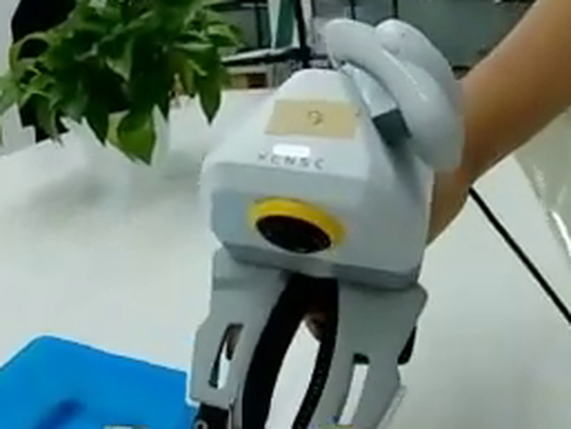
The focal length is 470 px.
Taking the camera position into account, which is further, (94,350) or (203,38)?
(203,38)

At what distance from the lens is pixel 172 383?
23.5 centimetres

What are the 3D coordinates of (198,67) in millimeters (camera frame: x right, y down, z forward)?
(-118, -207, 628)

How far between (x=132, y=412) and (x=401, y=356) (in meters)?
0.17

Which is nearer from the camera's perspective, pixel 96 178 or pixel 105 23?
pixel 105 23

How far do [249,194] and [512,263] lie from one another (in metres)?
0.39

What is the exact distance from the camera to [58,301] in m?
0.40

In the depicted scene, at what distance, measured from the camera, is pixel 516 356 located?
0.31 meters

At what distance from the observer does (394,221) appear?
0.14 meters

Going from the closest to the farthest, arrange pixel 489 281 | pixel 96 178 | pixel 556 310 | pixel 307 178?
pixel 307 178
pixel 556 310
pixel 489 281
pixel 96 178

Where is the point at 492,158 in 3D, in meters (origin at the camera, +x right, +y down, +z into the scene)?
(0.105, -0.028, 0.220)

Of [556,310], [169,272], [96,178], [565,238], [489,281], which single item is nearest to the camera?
[556,310]

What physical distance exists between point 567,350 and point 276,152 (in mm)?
309

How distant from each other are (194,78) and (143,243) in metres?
0.26

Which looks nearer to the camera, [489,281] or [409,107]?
[409,107]

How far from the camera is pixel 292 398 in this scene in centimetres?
28.7

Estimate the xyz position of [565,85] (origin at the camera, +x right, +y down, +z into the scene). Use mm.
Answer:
(146, -65, 204)

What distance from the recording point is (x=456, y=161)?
5.67 inches

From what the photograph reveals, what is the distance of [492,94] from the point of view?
0.21 meters

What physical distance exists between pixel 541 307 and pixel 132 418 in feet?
1.10

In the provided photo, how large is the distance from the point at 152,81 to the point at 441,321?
476 millimetres

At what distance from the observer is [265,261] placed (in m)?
0.18

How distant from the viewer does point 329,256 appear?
15.6cm
